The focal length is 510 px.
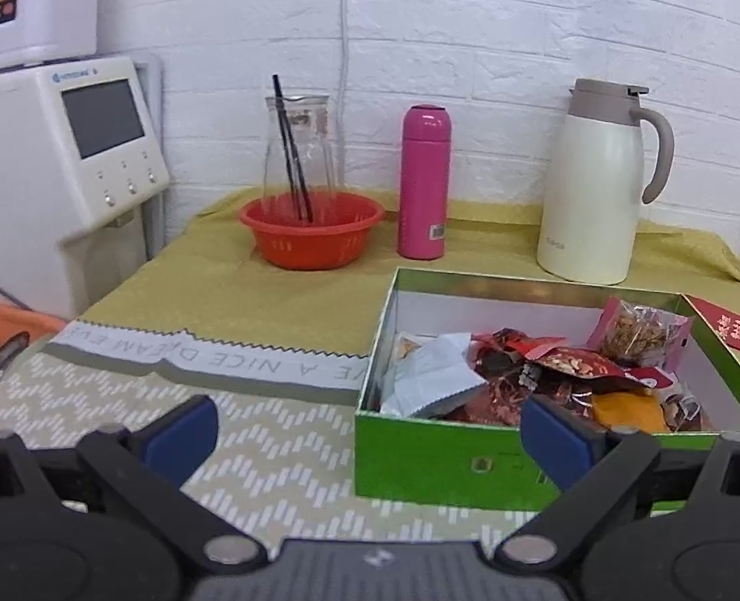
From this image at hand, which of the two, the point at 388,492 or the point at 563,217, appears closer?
the point at 388,492

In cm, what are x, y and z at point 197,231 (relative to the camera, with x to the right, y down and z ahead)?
(-25.9, -10.1, 72.9)

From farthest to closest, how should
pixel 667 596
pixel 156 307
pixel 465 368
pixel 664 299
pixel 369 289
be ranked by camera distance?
pixel 369 289, pixel 156 307, pixel 664 299, pixel 465 368, pixel 667 596

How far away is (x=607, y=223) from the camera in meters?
0.583

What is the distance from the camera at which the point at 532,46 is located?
0.612 m

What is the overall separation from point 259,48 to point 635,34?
54.6cm

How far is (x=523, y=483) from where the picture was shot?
0.910ft

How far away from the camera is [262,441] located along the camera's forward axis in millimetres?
346

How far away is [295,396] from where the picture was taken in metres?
0.395

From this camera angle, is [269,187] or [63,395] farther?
[269,187]

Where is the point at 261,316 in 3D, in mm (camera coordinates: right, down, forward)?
(-110, 16, 510)

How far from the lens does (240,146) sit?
732mm

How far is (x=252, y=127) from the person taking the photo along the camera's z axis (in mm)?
717

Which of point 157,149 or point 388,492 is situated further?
point 157,149

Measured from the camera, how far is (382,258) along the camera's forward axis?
26.15 inches

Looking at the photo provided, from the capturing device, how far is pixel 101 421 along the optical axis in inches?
13.62

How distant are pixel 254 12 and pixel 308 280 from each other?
406mm

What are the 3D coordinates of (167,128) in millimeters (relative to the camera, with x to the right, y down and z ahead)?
(-324, -270, 732)

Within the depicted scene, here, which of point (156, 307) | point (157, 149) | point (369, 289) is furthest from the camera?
point (157, 149)

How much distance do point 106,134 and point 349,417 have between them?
51.5cm

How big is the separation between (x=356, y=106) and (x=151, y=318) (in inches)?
16.00

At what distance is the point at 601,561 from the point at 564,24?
71.6 cm

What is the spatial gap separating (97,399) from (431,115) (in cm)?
49.1
